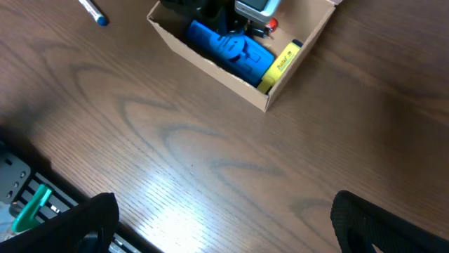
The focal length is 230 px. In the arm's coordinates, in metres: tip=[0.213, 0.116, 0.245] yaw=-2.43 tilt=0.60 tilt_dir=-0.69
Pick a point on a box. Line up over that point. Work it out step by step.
Box: pixel (303, 15)
Where the gripper would land: (242, 175)
Error right in the picture ≈ 0.088 m
Error up in the picture ≈ 0.220 m
Picture right, in the arm's axes = (cos(yaw), sin(yaw)) = (cos(-2.43), sin(-2.43)) = (-0.757, -0.653)
Picture up, in the arm's axes = (-sin(yaw), cos(yaw)) = (0.653, -0.757)
Move = error right * picture right + error up * picture up = 0.088 * (-0.757, -0.653) + 0.220 * (0.653, -0.757) = (0.077, -0.224) m
Target = tip + move = (0.213, 0.116) + (0.077, -0.224) = (0.290, -0.108) m
Distance to move = sqrt(0.077^2 + (-0.224)^2) = 0.237 m
Lined up before moving (within 0.02 m)? 0.237 >= 0.02, so no
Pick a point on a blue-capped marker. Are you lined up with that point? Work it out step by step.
Blue-capped marker: pixel (95, 14)
Where the gripper would land: (242, 175)
Error right in the picture ≈ -0.257 m
Error up in the picture ≈ 0.277 m
Picture right, in the arm's axes = (cos(yaw), sin(yaw)) = (cos(-2.43), sin(-2.43)) = (-0.757, -0.653)
Picture up, in the arm's axes = (-sin(yaw), cos(yaw)) = (0.653, -0.757)
Move = error right * picture right + error up * picture up = -0.257 * (-0.757, -0.653) + 0.277 * (0.653, -0.757) = (0.375, -0.042) m
Target = tip + move = (0.213, 0.116) + (0.375, -0.042) = (0.588, 0.074) m
Distance to move = sqrt(0.375^2 + (-0.042)^2) = 0.377 m
Lined up (within 0.02 m)? 0.377 >= 0.02, so no
